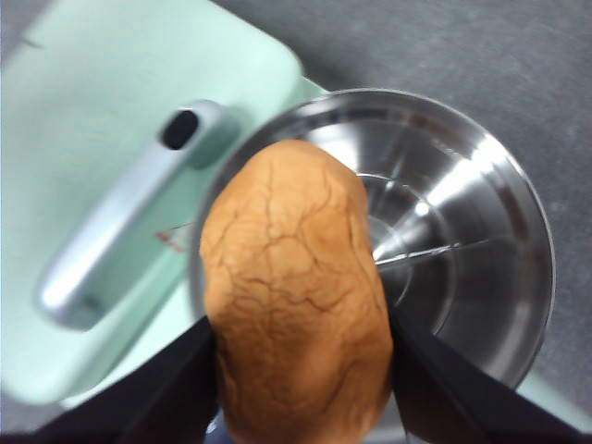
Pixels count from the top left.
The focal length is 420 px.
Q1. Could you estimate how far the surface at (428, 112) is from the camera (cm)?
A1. around 18.9 centimeters

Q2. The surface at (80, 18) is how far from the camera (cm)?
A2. around 27.7 centimeters

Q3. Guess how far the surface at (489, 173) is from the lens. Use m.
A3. around 0.183 meters

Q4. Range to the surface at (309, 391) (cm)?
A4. around 9.3 centimeters

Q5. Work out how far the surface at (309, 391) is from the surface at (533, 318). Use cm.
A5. around 12.0 centimeters

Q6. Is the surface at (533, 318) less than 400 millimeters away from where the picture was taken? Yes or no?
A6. yes

